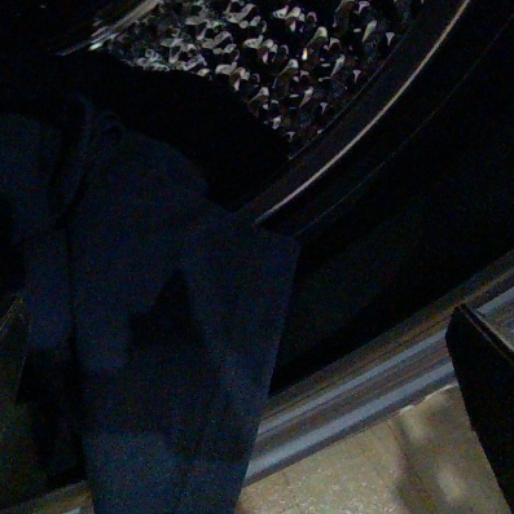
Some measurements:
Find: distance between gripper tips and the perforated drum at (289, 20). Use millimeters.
381 millimeters.
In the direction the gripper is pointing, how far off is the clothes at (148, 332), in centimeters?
8.3 centimeters.
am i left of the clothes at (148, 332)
Nope.
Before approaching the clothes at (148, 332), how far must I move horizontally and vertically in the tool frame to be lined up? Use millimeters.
Left: 25 millimeters, then down: 80 millimeters.
